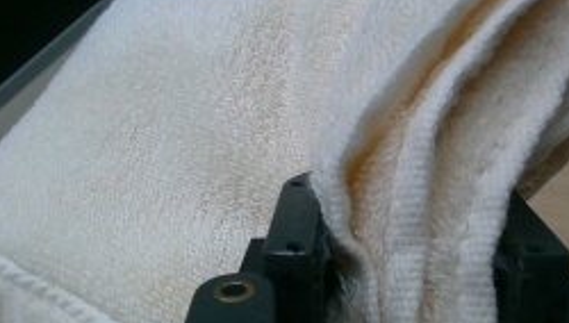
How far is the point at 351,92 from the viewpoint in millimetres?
87

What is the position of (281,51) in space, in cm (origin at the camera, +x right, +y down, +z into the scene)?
(0.0, -2.3, 10.5)

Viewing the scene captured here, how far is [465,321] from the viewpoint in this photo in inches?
2.71

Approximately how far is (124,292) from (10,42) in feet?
3.844

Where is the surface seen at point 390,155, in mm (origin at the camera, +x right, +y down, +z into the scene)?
(17, -1, 80)

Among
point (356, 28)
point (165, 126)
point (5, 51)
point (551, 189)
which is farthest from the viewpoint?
point (5, 51)

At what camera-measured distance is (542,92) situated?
0.242ft

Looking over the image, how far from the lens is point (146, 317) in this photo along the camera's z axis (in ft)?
0.330

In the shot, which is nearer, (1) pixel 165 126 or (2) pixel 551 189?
(1) pixel 165 126

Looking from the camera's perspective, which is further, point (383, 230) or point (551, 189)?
point (551, 189)

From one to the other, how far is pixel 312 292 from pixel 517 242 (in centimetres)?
3.1

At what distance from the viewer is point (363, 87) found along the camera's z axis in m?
0.085

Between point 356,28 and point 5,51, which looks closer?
point 356,28

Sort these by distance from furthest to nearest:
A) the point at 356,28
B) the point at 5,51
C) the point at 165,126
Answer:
the point at 5,51 → the point at 165,126 → the point at 356,28

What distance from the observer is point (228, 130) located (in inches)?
4.27

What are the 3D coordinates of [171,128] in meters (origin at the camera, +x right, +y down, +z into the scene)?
(-0.026, -0.008, 0.121)

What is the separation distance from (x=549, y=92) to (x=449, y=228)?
2.7cm

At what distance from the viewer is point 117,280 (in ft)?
0.346

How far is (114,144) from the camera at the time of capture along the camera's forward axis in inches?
5.10

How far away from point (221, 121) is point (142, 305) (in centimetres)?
4.1

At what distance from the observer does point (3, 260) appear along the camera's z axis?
0.124 meters

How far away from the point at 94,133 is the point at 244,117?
0.050 m

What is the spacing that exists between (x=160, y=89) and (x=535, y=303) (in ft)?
0.322
